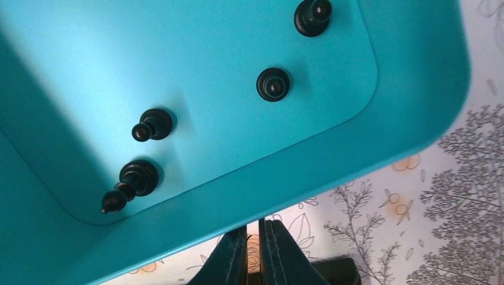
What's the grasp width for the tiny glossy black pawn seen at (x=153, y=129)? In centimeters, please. Roughly 1.8 centimeters.
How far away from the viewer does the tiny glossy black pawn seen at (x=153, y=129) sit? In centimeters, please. Roughly 12.1 centimeters.
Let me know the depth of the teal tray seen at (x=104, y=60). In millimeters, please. Roughly 121 millimeters.
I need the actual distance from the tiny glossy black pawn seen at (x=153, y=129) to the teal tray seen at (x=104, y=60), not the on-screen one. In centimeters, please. Roughly 4.1 centimeters.
